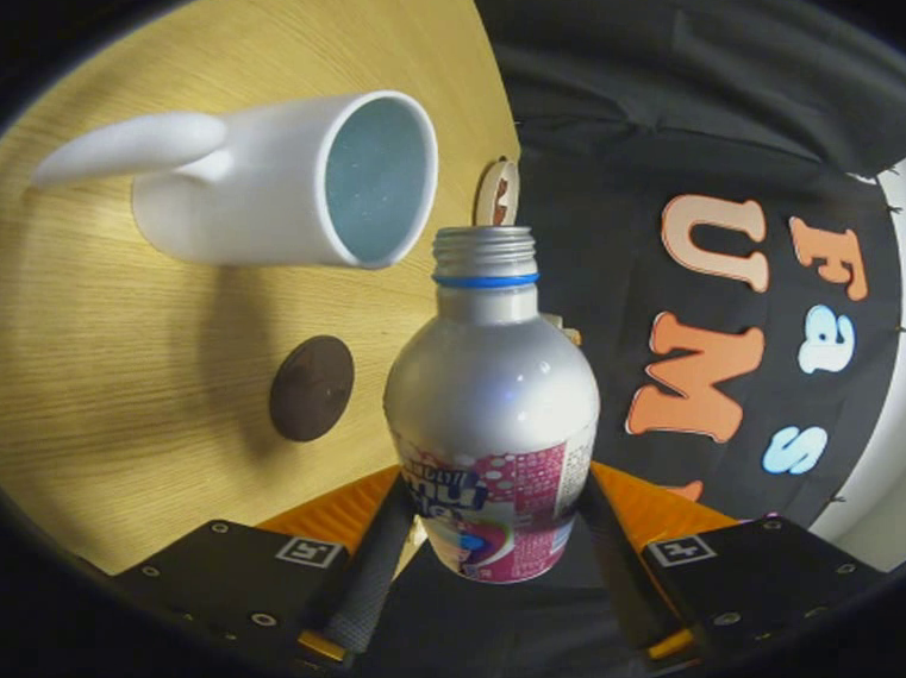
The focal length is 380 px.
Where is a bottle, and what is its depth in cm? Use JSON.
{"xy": [489, 406], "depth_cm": 9.5}
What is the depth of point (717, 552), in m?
0.06
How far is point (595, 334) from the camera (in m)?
0.79
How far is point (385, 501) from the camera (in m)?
0.11
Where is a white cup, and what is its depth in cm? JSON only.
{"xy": [293, 182], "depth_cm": 8.3}
